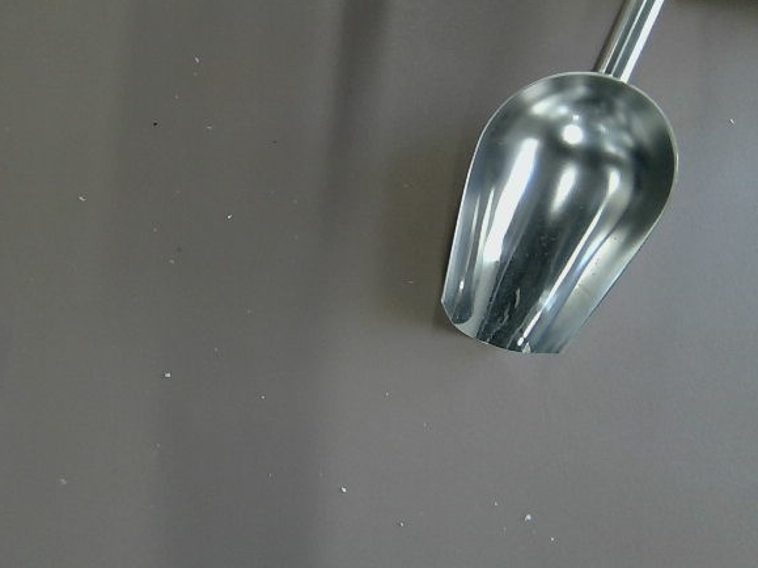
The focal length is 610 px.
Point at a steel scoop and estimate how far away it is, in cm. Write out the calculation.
Location: (562, 221)
Opposite edges: (497, 111), (676, 171)
Apparent size = √((676 − 497)² + (171 − 111)²) = 189 px
True size ≈ 9.0 cm
Depth = focal length × true size / apparent size = 610 × 9.0 / 189 = 29.0 cm
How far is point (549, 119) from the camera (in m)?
0.309
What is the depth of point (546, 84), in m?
0.294
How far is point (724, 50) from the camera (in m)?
0.335
